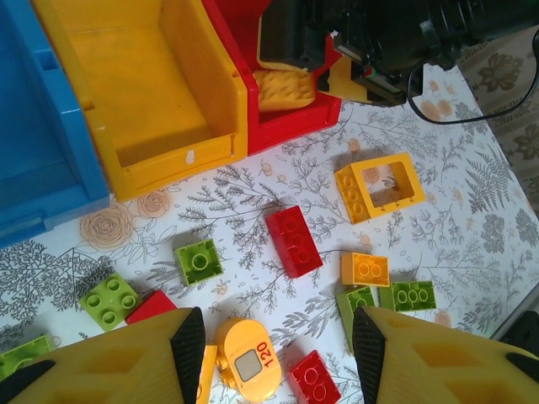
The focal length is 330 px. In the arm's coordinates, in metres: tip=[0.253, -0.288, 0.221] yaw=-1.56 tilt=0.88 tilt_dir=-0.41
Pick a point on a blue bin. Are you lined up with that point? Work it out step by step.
Blue bin: pixel (38, 198)
Spot straight below the gripper: (168, 318)
Error right in the image ≈ -0.094 m
Error up in the image ≈ 0.072 m
Image right, in the arm's axes = (cos(yaw), sin(yaw)) = (cos(-1.56), sin(-1.56)) = (0.011, -1.000)
Image up, in the arm's axes = (-sin(yaw), cos(yaw)) = (1.000, 0.011)
Move = error right × image right + error up × image up = -0.094 × (0.011, -1.000) + 0.072 × (1.000, 0.011) = (0.071, 0.095) m
Goal = tip + move = (0.253, -0.288) + (0.071, 0.095) = (0.324, -0.193) m
Distance to move = √(0.071² + 0.095²) = 0.119 m
Lined up (within 0.02 m)? 0.119 ≥ 0.02, so no
